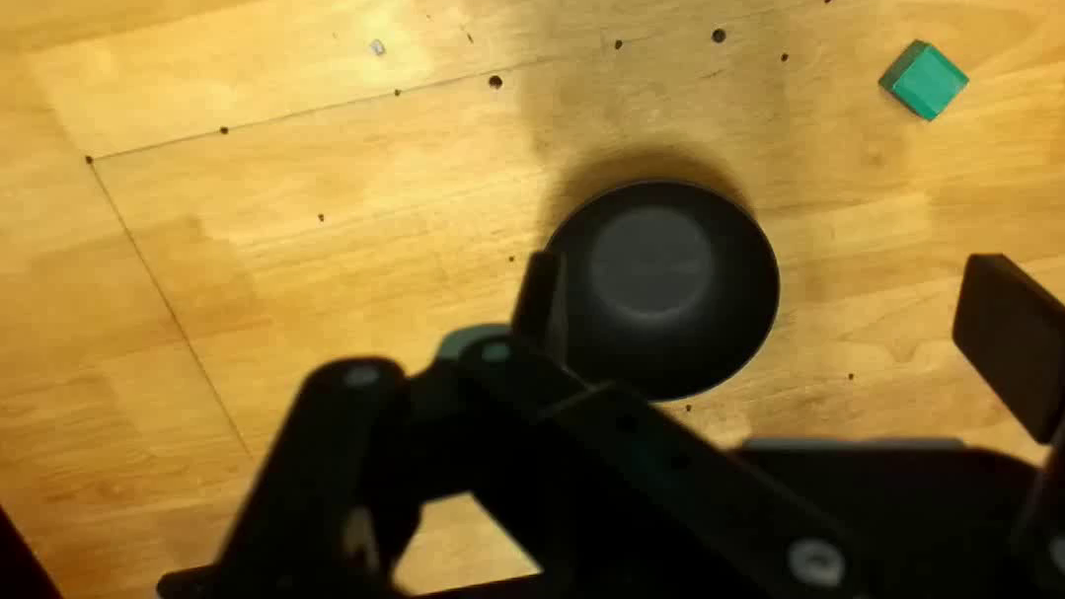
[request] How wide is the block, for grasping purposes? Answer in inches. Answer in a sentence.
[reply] The width of the block is 1.7 inches.
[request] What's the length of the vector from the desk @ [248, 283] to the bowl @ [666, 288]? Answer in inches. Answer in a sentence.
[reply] A string stretched from the desk to the bowl would measure 11.3 inches.
